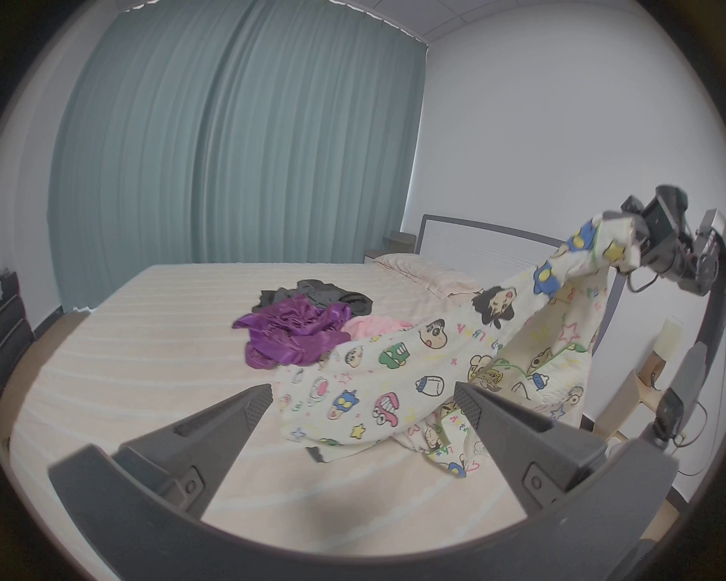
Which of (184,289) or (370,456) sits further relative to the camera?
(184,289)

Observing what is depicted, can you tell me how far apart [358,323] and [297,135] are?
4.726 ft

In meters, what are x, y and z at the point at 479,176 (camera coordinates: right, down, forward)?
(0.803, -0.779, 1.101)

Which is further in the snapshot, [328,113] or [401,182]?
[401,182]

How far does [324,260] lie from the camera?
64.09 inches

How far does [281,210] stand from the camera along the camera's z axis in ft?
4.307

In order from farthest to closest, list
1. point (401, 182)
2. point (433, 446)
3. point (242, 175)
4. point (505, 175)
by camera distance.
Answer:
point (401, 182), point (242, 175), point (505, 175), point (433, 446)

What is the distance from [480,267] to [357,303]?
96.7 centimetres

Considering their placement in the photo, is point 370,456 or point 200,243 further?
point 200,243

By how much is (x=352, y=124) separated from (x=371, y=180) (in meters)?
0.495

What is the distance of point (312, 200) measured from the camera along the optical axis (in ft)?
4.570

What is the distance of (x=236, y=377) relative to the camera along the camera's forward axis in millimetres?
338

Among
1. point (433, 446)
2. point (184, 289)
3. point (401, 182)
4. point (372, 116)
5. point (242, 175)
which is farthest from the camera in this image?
point (401, 182)

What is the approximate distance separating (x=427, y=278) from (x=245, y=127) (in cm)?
155.3

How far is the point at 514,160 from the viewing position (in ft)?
2.812

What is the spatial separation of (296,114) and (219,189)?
0.756m

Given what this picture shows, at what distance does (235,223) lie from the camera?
3.902 ft

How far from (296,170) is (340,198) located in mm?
412

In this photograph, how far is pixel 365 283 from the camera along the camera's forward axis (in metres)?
1.010

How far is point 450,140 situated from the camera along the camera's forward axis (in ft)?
4.105

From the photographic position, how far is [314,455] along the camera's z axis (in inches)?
9.01

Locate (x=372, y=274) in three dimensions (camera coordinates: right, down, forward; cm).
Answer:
(6.5, -9.4, 119.0)

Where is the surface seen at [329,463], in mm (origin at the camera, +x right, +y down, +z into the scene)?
(-46, 246, 221)
